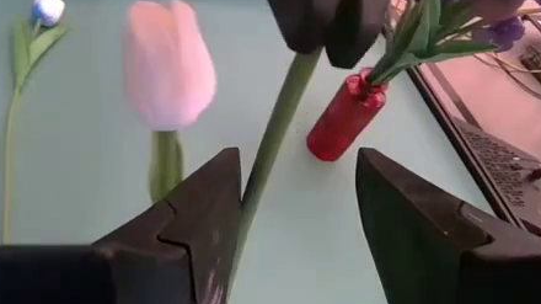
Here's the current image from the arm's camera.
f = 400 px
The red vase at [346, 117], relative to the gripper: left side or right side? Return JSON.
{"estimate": "right"}
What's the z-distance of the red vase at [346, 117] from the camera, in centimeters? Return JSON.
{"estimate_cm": 46}
